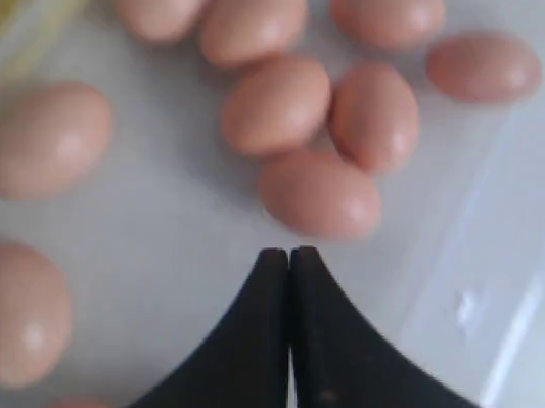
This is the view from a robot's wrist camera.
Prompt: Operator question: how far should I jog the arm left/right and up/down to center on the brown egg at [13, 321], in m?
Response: 0.099 m left; 0.051 m down

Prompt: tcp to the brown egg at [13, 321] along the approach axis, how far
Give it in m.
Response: About 0.052 m

